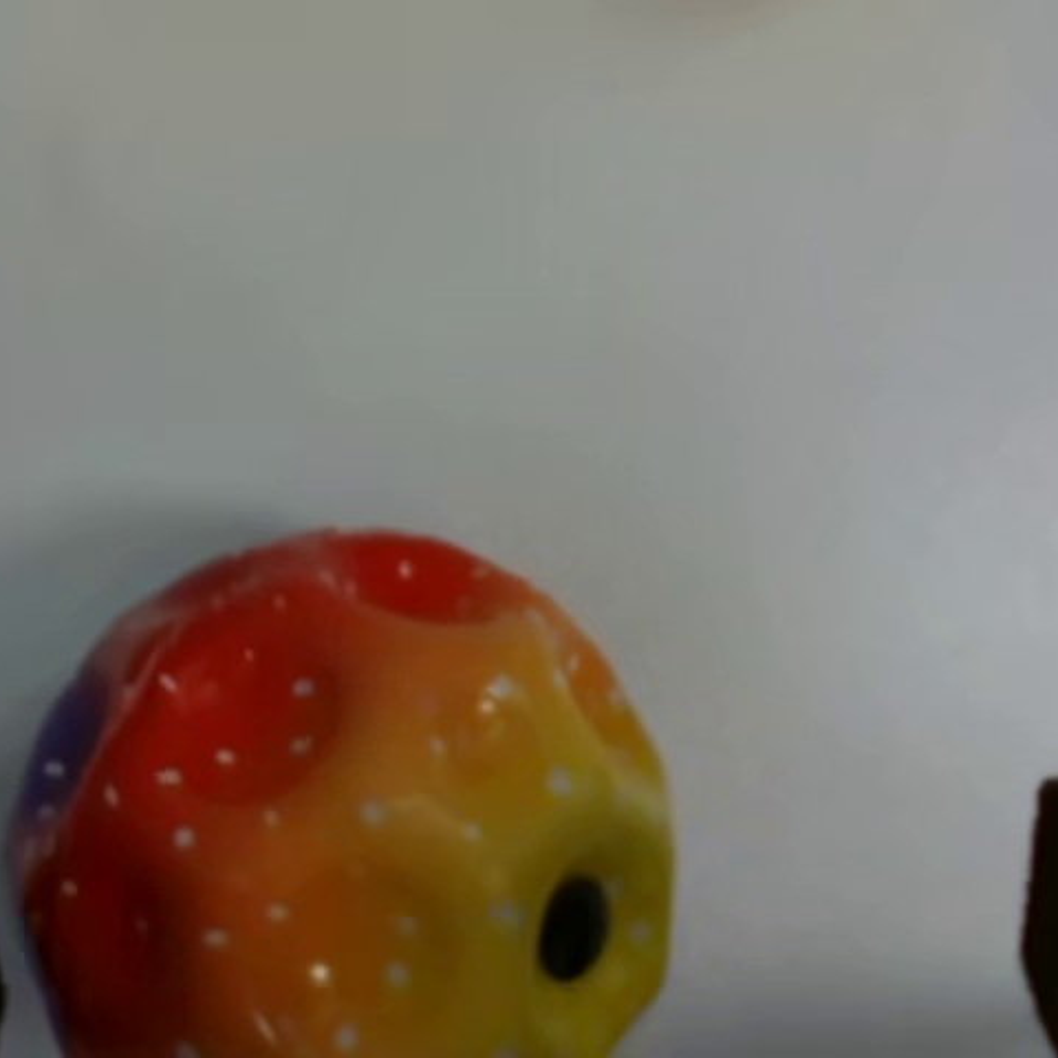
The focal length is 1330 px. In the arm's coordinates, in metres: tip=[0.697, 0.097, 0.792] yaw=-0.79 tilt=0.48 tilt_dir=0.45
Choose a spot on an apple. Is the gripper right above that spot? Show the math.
Apple: at (349, 803)
Spot straight below the gripper: (496, 862)
Error right in the image ≈ -0.016 m
Error up in the image ≈ 0.010 m
Image right, in the arm's axes = (cos(yaw), sin(yaw)) = (cos(-0.79), sin(-0.79)) = (0.704, -0.710)
Image up, in the arm's axes = (-sin(yaw), cos(yaw)) = (0.710, 0.704)
Move = error right × image right + error up × image up = -0.016 × (0.704, -0.710) + 0.010 × (0.710, 0.704) = (-0.004, 0.018) m
Goal = tip + move = (0.697, 0.097) + (-0.004, 0.018) = (0.693, 0.115) m
Distance to move = √((-0.004)² + 0.018²) = 0.018 m
Lined up (within 0.02 m)? 0.018 < 0.02, so yes
